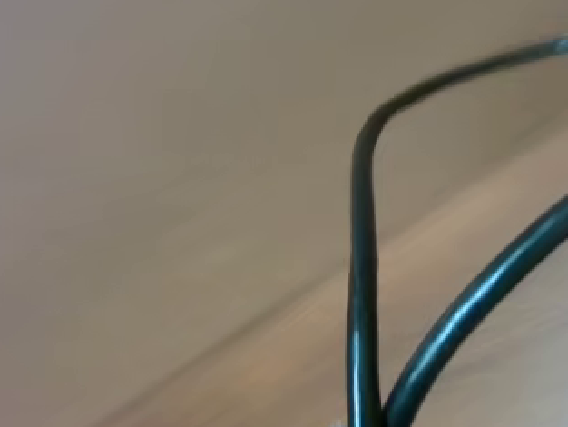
Between the spot at (91, 69) and the spot at (6, 422), the one lying at greater depth is the spot at (6, 422).
From the lens, the spot at (200, 331) is about 66.8 cm away.
In this image, the spot at (291, 333) is behind the spot at (432, 275) by roughly 9.8 cm.
